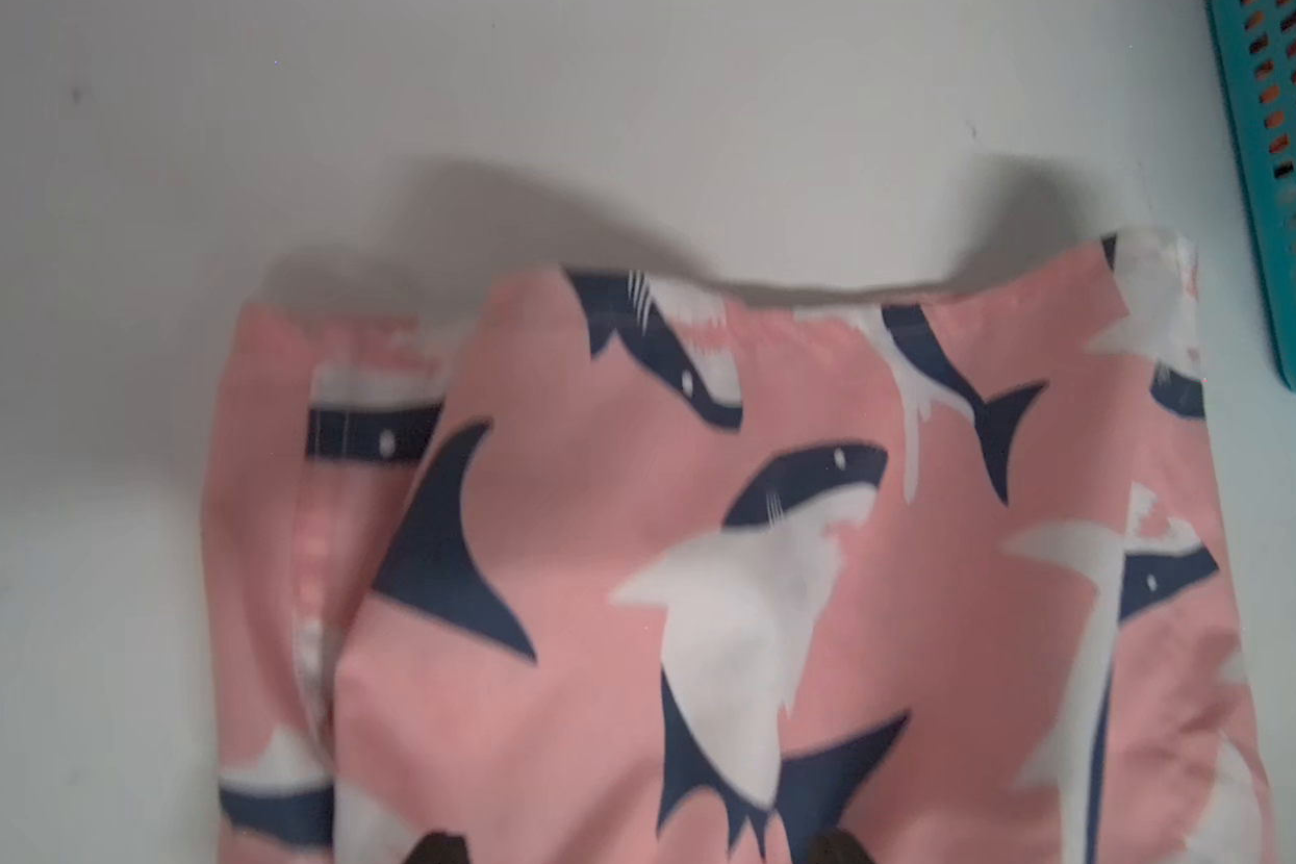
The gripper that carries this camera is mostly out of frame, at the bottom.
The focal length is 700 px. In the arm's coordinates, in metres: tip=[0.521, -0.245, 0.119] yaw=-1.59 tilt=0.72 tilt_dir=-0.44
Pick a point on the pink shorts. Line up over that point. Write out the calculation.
Pink shorts: at (668, 575)
Where the gripper would land: (547, 758)
Gap right in the picture ≈ 0.028 m
Gap up in the picture ≈ 0.039 m
Picture right, in the arm's axes = (cos(yaw), sin(yaw)) = (cos(-1.59), sin(-1.59)) = (-0.019, -1.000)
Picture up, in the arm's axes = (-sin(yaw), cos(yaw)) = (1.000, -0.019)
Move = gap right · picture right + gap up · picture up = 0.028 · (-0.019, -1.000) + 0.039 · (1.000, -0.019) = (0.038, -0.029) m
New position = tip + move = (0.521, -0.245) + (0.038, -0.029) = (0.559, -0.274) m
Distance to move = √(0.038² + (-0.029)²) = 0.048 m
Lined up before moving (within 0.02 m)? 0.048 ≥ 0.02, so no
